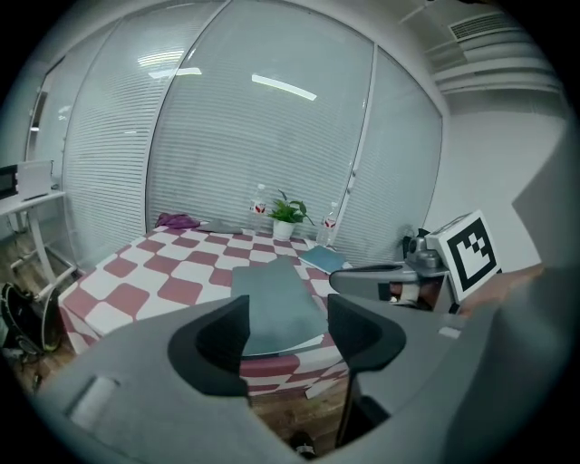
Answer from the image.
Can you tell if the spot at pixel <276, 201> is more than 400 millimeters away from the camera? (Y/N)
Y

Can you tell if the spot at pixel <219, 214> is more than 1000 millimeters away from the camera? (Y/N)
N

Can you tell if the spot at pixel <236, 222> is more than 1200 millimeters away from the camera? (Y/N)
N

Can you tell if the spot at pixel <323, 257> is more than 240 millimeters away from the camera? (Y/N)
Y

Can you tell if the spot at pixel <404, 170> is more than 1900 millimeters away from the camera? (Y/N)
N

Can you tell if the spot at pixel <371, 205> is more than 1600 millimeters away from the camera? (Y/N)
N

